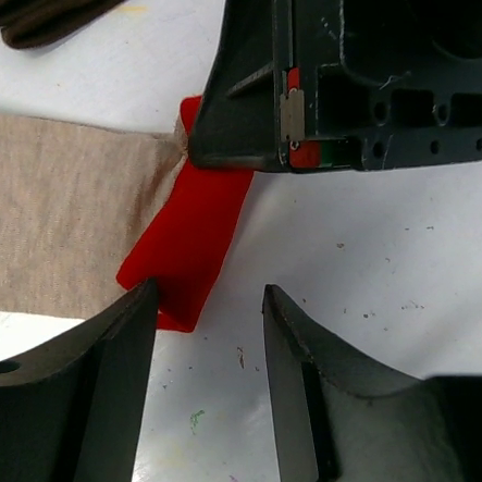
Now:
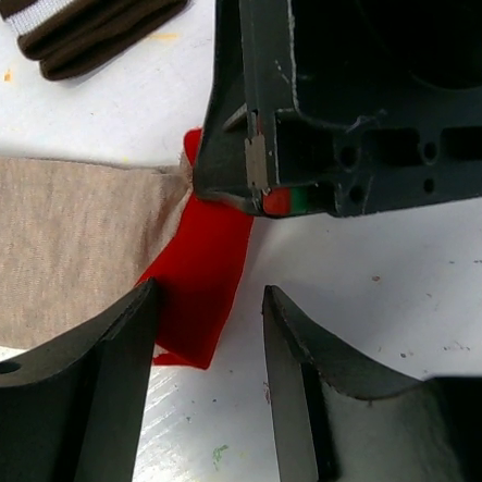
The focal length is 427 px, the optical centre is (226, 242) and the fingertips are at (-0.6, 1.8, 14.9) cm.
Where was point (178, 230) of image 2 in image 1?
[172, 195]
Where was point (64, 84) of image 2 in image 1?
[28, 53]
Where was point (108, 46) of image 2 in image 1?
[74, 16]
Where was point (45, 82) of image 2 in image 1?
[7, 50]
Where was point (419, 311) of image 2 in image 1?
[379, 275]
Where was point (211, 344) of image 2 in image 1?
[195, 312]
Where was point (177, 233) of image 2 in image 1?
[171, 198]
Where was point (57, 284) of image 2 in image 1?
[45, 244]
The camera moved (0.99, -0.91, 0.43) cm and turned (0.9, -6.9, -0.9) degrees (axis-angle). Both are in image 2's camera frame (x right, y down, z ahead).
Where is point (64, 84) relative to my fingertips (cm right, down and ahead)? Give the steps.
Same point in image 1: (28, 53)
Lens distortion: small
Without the rotation = (28, 53) rotated by (-0.9, 6.9, 0.9) degrees = (91, 67)
Shift in x = 91 - 64 = 27 px
Pixels from centre = 91 - 226 = -135 px
Depth = (focal length × move right - pixels from centre × move ahead) / shift = (427 × 0.99 - (-135) × 0.43) / 27 = (422.73 - (-58.05)) / 27 = 480.78 / 27 = 17.8 cm
Right of the camera = (x - centre x) × depth / focal length = (64 - 226) × 17.8 / 427 = -6.8 cm
Down from the camera = (y - centre y) × depth / focal length = (84 - 242) × 17.8 / 427 = -6.6 cm
From the fingertips = (right, down, depth) - fingertips = (-6.8, -6.6, 17.8) - (-0.6, 1.8, 14.9) = (-6.2, -8.4, 2.9) cm
Between the fingers? no
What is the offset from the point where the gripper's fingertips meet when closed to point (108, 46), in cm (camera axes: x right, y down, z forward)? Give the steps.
Same point in image 1: (74, 16)
Lens distortion: small
Without the rotation = (74, 16) rotated by (-0.9, 6.9, 0.9) degrees = (134, 30)
Shift in x = 134 - 108 = 26 px
Pixels from centre = 134 - 226 = -92 px
Depth = (focal length × move right - pixels from centre × move ahead) / shift = (427 × 0.99 - (-92) × 0.43) / 26 = (422.73 - (-39.56)) / 26 = 462.29 / 26 = 17.8 cm
Right of the camera = (x - centre x) × depth / focal length = (108 - 226) × 17.8 / 427 = -4.9 cm
Down from the camera = (y - centre y) × depth / focal length = (46 - 242) × 17.8 / 427 = -8.2 cm
From the fingertips = (right, down, depth) - fingertips = (-4.9, -8.2, 17.8) - (-0.6, 1.8, 14.9) = (-4.3, -10.0, 2.9) cm
Between the fingers? no
